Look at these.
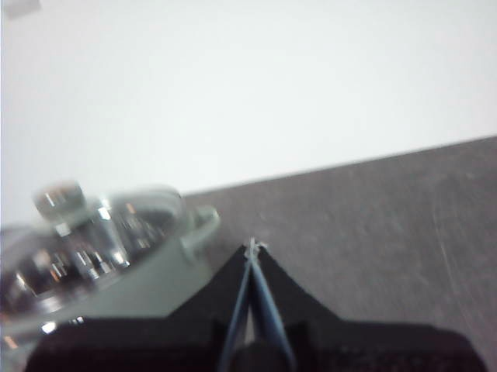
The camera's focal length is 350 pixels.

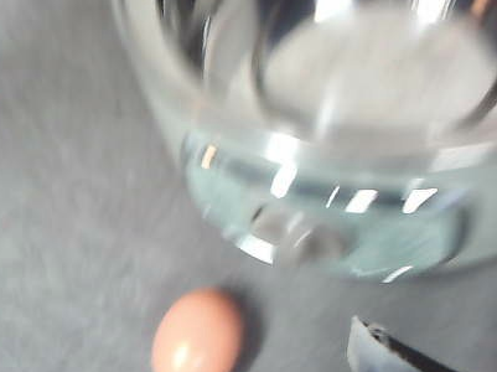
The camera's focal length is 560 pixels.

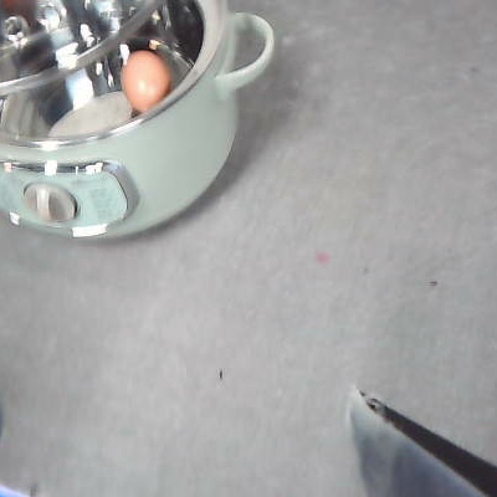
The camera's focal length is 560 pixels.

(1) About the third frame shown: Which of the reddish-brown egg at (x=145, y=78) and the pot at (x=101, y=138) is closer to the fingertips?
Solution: closer: the pot
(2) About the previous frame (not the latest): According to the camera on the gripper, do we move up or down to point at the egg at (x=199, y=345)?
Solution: Move down in the image.
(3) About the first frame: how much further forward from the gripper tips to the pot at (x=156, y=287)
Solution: 15.1 centimetres forward.
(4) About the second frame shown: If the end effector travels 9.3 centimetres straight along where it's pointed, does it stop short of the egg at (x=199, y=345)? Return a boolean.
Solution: true
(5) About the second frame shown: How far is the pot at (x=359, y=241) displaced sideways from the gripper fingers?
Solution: 7.6 centimetres to the right.
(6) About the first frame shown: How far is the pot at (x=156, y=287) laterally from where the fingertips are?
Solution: Roughly 9.0 centimetres to the left for the pot at (x=156, y=287).
